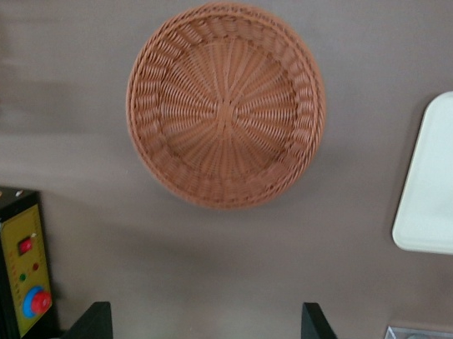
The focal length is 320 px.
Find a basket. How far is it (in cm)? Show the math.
Pixel: (225, 104)
Edges: (126, 105), (325, 105)
Apparent size = 325 - 126 = 199 px
True size ~ 29.3 cm
Depth = focal length * true size / apparent size = 320 * 29.3 / 199 = 47.1 cm
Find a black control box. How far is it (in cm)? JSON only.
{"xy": [14, 266], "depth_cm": 55.4}
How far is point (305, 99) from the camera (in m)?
0.479
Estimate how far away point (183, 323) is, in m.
0.690
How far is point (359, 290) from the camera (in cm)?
62.3
